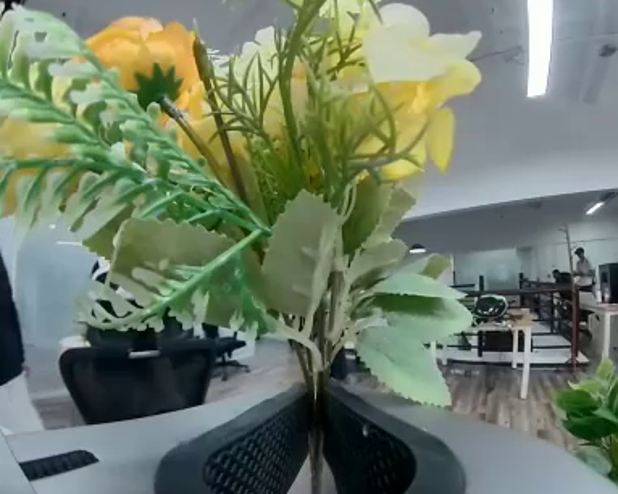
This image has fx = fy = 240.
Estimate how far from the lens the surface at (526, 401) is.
1.48 metres
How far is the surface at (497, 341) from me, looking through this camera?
2.81 metres
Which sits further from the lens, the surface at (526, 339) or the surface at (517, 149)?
The surface at (517, 149)
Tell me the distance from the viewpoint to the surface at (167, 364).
0.67 metres
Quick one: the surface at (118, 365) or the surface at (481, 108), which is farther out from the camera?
The surface at (481, 108)
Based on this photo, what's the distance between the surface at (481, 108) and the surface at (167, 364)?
4.15 metres
